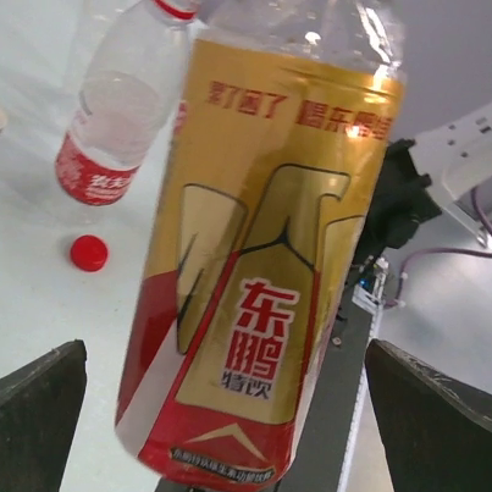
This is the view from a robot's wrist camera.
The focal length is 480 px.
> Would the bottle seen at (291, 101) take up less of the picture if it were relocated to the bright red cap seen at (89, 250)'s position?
yes
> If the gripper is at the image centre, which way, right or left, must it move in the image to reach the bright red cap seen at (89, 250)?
left
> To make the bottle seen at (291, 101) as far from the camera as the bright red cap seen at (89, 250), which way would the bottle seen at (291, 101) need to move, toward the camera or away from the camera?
away from the camera
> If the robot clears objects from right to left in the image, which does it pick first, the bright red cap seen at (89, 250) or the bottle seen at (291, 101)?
the bottle
